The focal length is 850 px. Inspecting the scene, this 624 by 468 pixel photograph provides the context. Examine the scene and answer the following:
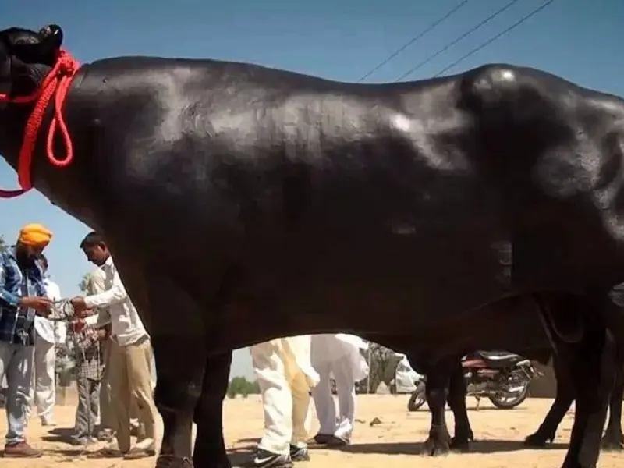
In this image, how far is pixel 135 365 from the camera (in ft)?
25.0

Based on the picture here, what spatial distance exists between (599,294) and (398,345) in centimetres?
95

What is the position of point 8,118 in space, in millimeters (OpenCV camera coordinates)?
(-1104, -421, 3065)

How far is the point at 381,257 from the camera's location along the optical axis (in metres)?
2.95

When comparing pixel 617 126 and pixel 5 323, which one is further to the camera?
pixel 5 323

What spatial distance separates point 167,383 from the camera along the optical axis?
2838 millimetres

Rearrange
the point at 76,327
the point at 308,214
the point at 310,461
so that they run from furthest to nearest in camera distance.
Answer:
the point at 76,327, the point at 310,461, the point at 308,214

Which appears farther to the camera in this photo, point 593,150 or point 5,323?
point 5,323

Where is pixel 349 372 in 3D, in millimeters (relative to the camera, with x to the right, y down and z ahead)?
(406, 1490, 9209)

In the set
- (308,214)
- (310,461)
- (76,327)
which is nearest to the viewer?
(308,214)

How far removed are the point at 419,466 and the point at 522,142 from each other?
4239mm

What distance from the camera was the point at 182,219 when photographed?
2.82 metres

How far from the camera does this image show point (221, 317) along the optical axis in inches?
116

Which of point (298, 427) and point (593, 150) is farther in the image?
point (298, 427)

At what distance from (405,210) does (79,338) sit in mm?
6846

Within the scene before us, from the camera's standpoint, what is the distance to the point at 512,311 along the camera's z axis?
3.64 metres

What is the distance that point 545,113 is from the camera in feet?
9.96

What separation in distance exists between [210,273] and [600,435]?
176 centimetres

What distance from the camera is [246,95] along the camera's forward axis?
312 centimetres

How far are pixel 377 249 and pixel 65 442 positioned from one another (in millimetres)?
8058

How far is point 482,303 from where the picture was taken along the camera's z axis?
305cm

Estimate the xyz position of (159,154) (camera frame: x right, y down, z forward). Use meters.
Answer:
(-0.52, -0.27, 2.89)

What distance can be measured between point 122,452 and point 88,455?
542 millimetres
